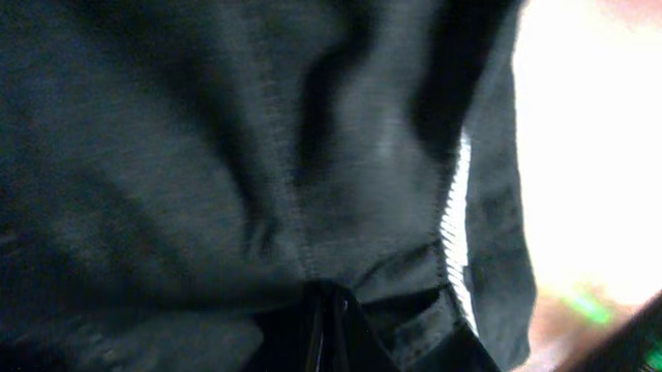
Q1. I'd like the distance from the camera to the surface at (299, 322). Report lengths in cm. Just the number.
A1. 7

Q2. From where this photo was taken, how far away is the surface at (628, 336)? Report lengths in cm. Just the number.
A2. 25

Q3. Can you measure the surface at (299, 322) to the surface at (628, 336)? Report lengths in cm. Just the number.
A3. 30

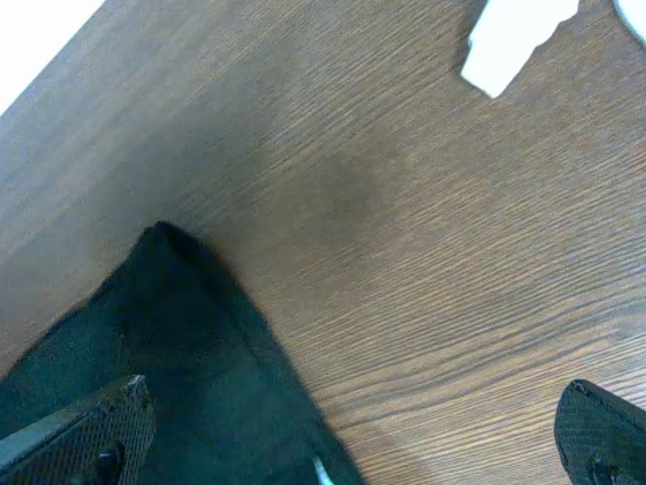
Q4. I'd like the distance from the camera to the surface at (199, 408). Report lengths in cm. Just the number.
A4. 34

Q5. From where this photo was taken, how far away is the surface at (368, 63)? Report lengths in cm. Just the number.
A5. 28

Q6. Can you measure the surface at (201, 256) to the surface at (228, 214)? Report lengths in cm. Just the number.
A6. 4

